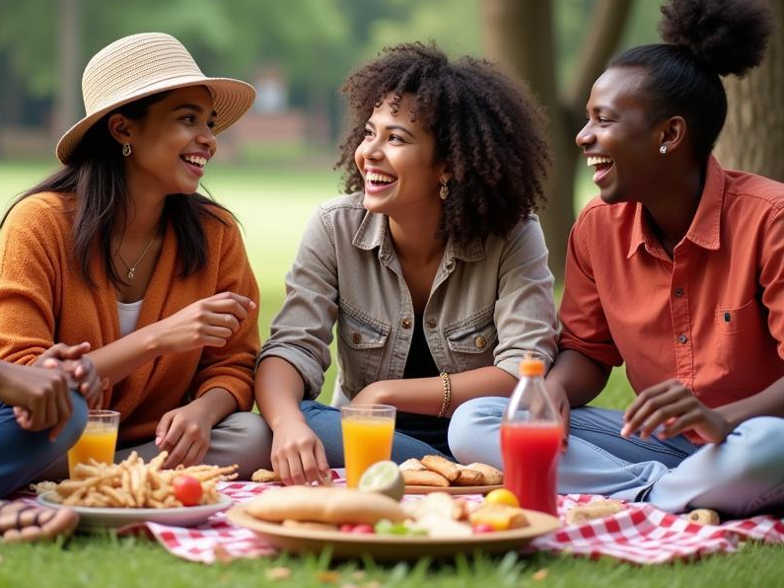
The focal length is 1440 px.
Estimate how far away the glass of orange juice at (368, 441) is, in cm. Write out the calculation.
Edges: (353, 405), (353, 487)
True span ≈ 23.6 cm
Apparent span = 487 - 405 = 82 px
Depth = focal length · true span / apparent span = 1440 · 23.6 / 82 = 414.4 cm
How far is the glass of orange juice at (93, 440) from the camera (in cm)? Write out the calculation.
Edges: (118, 413), (71, 478)
True span ≈ 23.3 cm
Apparent span = √((118 - 71)² + (478 - 413)²) = 80 px
Depth = focal length · true span / apparent span = 1440 · 23.3 / 80 = 419.4 cm
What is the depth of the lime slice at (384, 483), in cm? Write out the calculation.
Edges: (357, 486), (405, 485)
True span ≈ 12.7 cm
Apparent span = √((405 - 357)² + (486 - 485)²) = 48 px
Depth = focal length · true span / apparent span = 1440 · 12.7 / 48 = 381.0 cm
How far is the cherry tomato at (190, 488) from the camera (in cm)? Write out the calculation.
Edges: (187, 474), (187, 507)
True span ≈ 9.0 cm
Apparent span = 507 - 474 = 33 px
Depth = focal length · true span / apparent span = 1440 · 9.0 / 33 = 392.7 cm
